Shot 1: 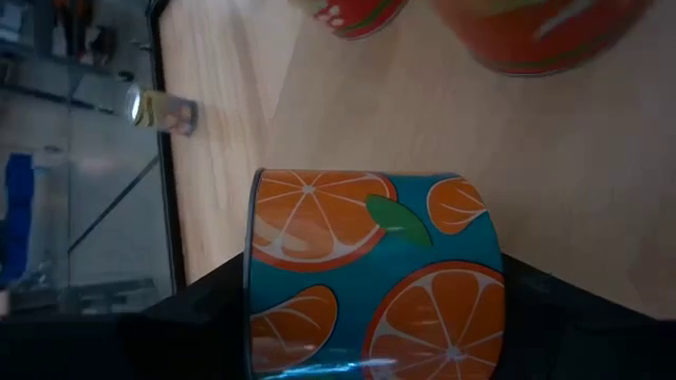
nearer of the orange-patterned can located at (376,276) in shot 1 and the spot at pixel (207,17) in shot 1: the orange-patterned can located at (376,276) in shot 1
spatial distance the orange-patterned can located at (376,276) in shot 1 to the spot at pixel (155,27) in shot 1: 0.9m
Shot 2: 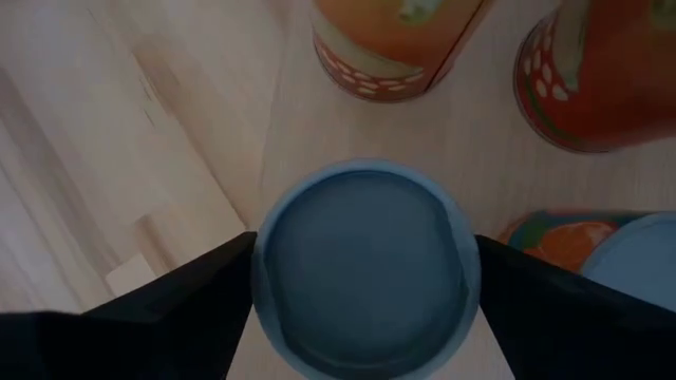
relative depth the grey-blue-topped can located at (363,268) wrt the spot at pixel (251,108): -0.2m
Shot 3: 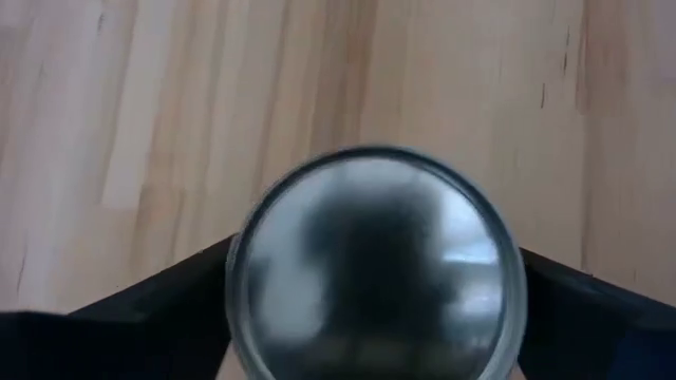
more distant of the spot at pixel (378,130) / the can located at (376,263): the spot at pixel (378,130)
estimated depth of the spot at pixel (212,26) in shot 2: 0.3m
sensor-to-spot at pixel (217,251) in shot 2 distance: 0.1m
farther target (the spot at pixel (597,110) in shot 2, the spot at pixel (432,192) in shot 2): the spot at pixel (597,110) in shot 2
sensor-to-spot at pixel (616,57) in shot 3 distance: 0.2m
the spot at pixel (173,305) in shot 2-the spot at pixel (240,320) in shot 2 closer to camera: the spot at pixel (173,305) in shot 2
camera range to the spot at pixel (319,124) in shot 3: 0.2m
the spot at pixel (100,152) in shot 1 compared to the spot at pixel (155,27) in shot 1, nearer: the spot at pixel (155,27) in shot 1
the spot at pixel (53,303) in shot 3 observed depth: 0.2m
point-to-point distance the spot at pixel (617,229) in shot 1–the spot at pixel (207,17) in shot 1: 0.7m
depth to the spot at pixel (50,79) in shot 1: 3.7m
